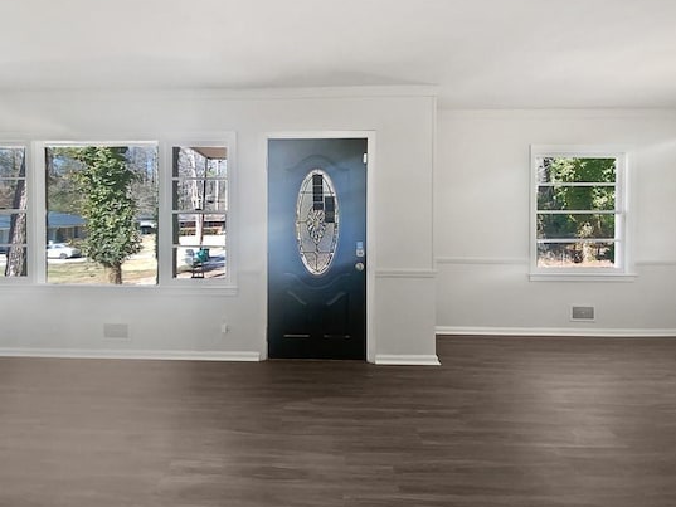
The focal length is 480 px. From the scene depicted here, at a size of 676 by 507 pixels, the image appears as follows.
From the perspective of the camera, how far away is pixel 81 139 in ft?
14.8

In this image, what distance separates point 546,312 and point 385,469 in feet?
12.1

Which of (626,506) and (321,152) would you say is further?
(321,152)

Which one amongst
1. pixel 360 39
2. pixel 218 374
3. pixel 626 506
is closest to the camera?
pixel 626 506

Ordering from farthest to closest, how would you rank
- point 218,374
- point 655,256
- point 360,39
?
point 655,256 → point 218,374 → point 360,39

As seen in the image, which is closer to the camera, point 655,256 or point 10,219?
point 10,219

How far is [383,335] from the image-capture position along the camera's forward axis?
4461 mm

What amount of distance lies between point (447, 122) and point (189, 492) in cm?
455

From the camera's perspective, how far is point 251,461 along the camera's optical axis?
2651 millimetres

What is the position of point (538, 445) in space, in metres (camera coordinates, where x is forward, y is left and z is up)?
(2.88, -1.17, -1.13)

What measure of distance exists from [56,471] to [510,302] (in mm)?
4640

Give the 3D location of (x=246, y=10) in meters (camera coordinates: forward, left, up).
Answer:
(2.64, 0.52, 1.36)

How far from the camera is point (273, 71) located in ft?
12.4

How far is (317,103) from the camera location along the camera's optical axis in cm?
439

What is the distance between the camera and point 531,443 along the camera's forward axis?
2.91 metres

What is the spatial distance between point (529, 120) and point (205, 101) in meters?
3.56

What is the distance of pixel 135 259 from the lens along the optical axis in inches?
185

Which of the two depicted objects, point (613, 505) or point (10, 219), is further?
point (10, 219)

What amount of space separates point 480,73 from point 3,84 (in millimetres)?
4204

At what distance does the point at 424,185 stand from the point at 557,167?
2113 millimetres

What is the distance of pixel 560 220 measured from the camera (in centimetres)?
561

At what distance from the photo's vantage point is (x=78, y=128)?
4.48 m

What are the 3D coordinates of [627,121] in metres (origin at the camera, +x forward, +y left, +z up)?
(5.45, -3.25, 1.49)
